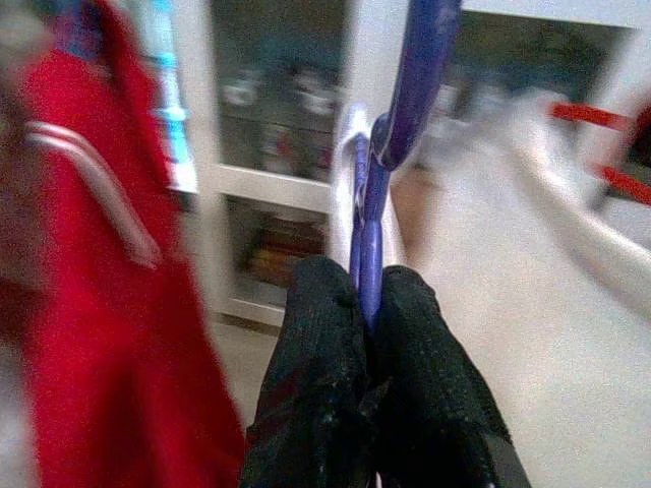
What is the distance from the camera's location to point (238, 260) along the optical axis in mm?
1062

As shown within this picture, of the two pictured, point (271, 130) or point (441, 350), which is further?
point (271, 130)

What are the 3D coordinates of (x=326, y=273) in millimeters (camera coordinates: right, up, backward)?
(0, -7, -81)

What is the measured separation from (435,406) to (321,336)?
20 mm

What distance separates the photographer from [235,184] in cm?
88.2

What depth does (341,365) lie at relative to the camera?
0.061 m

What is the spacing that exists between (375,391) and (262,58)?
0.878 m

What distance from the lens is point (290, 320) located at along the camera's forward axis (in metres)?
0.072

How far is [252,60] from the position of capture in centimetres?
83.7

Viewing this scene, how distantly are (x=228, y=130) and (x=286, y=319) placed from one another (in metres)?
0.855

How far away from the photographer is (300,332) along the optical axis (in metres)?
0.068

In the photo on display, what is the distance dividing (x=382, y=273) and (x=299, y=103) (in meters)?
0.831

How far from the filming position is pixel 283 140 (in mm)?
888

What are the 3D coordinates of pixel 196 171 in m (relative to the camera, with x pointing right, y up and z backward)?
(-0.282, 0.150, -0.885)

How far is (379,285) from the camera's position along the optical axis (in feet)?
0.267

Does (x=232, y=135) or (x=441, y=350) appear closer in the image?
(x=441, y=350)

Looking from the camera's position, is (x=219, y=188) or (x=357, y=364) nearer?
(x=357, y=364)

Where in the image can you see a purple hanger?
[392,122]
